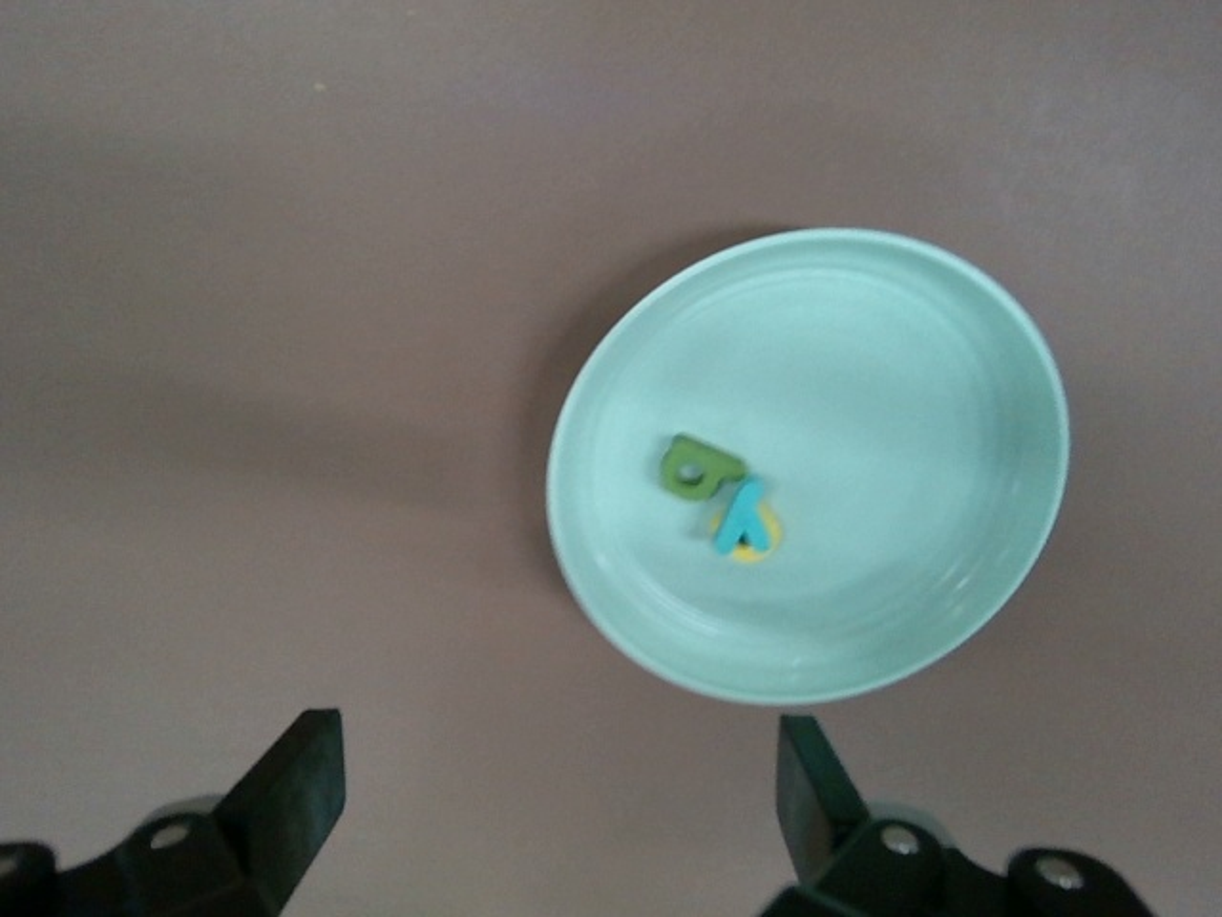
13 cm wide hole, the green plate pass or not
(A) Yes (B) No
(B)
